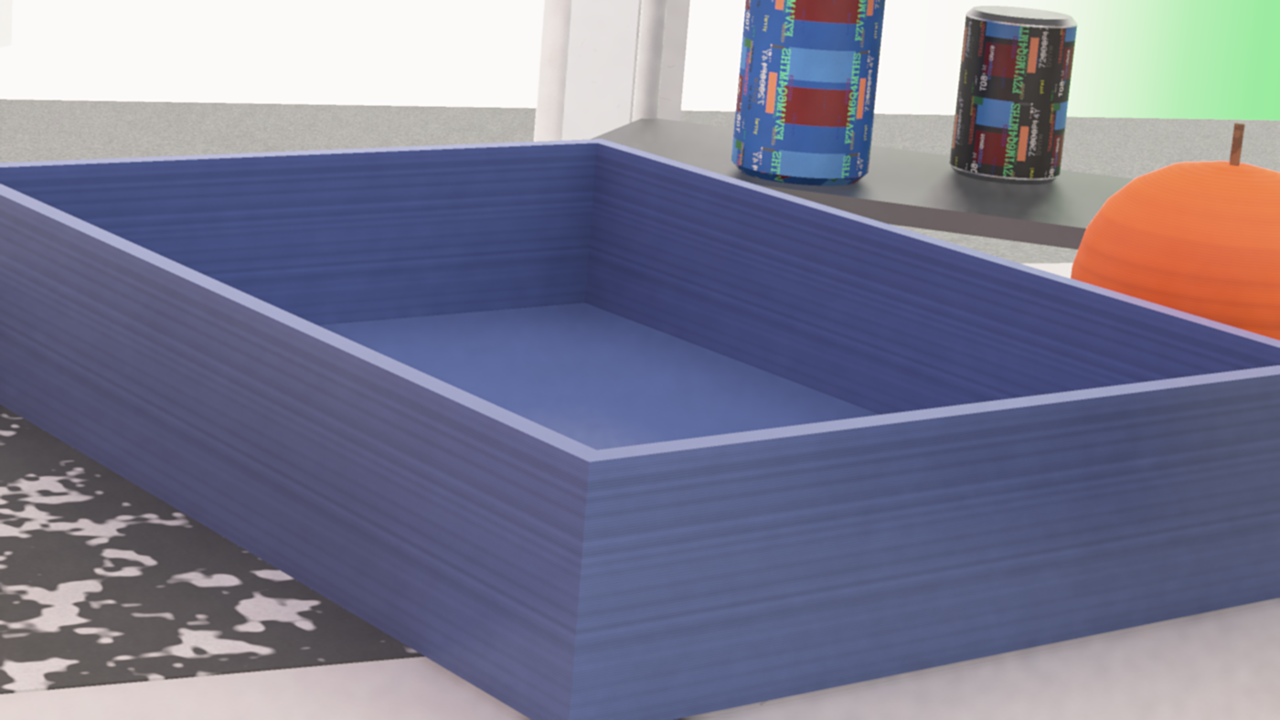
The spot at pixel x=186, y=705 nearer to the lens than the spot at pixel x=5, y=28? Return a boolean.
Answer: True
The spot at pixel x=404, y=483 nearer to the lens than the spot at pixel x=639, y=288? Return a boolean.
Answer: True
The spot at pixel x=555, y=68 nearer to the lens than the spot at pixel x=235, y=146? Return a boolean.
Answer: True
Tell me the distance between the camera and the spot at pixel x=271, y=143.
Answer: Approx. 482 cm.
how far between the spot at pixel x=271, y=143 and the spot at pixel x=555, y=68
Answer: Approx. 313 cm.
